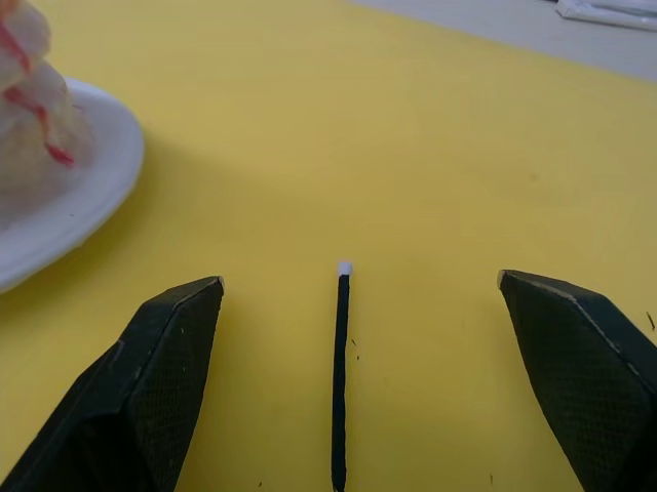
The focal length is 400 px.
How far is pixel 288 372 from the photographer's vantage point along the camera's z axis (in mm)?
101

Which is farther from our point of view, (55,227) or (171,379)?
(55,227)

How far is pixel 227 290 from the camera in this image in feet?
0.37

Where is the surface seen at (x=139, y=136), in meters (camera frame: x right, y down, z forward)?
(-0.067, -0.040, 0.142)

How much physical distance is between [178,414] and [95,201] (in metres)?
0.07

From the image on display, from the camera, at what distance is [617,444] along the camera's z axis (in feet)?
0.20

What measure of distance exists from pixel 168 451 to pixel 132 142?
0.11 m

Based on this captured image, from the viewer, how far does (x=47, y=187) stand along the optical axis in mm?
117

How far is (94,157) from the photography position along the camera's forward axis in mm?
129

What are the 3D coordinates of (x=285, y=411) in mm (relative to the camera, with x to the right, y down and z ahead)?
(-10, 38, 95)

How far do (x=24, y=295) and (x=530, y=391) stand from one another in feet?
0.45

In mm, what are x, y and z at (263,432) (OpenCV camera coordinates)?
(-15, 42, 91)

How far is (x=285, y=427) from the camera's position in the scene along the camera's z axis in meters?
0.09

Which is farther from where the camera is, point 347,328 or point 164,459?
point 347,328

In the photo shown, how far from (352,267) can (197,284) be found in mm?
50

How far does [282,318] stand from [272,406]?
24mm

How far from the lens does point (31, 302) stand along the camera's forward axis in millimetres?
108

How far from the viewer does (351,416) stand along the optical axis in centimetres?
9.6

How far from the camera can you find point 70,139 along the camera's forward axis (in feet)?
0.41

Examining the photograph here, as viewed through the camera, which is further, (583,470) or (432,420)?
(432,420)
